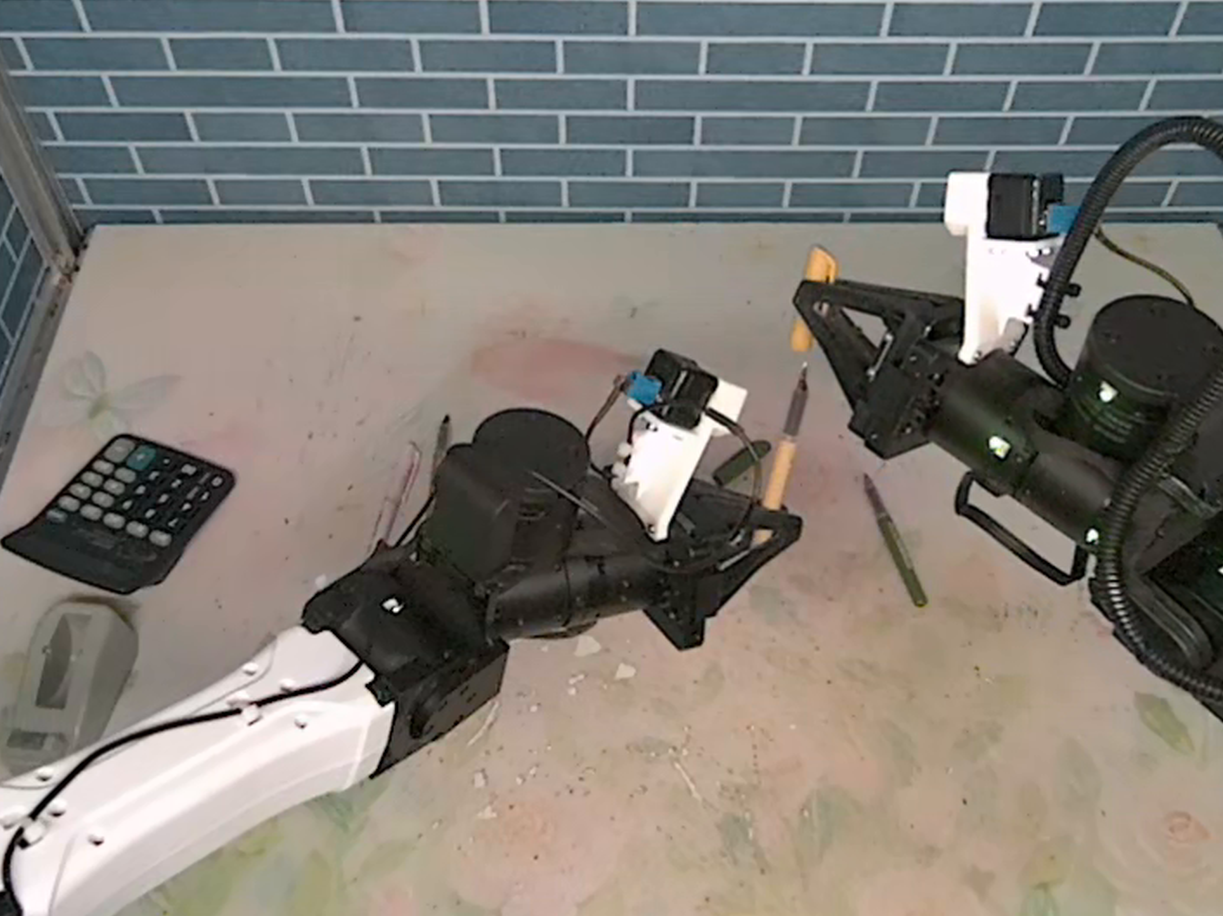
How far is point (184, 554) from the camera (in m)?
1.009
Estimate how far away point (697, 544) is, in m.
0.649
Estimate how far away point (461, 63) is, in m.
1.119
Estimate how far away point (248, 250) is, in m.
1.229
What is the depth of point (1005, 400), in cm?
60.0
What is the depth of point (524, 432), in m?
0.611
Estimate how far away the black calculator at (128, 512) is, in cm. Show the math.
Actual size ≈ 13.1 cm
Endpoints: (68, 572), (188, 452)
Size in pixels = √((188 - 68)² + (572 - 452)²) = 170 px
Focal length ≈ 1280 px
Distance from the camera = focal length × actual size / size in pixels = 1280 × 13.1 / 170 = 98.6 cm
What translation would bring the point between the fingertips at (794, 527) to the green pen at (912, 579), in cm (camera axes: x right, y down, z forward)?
12.6, 7.6, 25.6
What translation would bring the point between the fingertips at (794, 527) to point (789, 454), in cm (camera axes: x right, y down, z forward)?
-0.6, -4.4, -2.3
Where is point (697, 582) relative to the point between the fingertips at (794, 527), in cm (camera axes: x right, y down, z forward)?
-6.1, 1.7, -8.1
